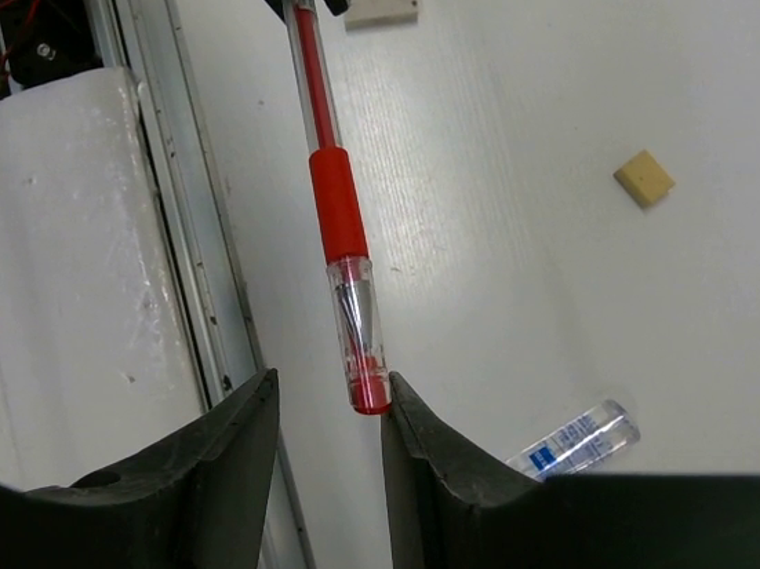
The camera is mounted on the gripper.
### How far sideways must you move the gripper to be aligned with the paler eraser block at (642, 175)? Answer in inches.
right: 8.0 inches

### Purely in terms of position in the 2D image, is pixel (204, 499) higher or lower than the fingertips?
lower

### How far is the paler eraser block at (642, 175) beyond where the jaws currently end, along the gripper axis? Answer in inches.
8.9 inches

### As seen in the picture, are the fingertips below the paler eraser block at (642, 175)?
yes

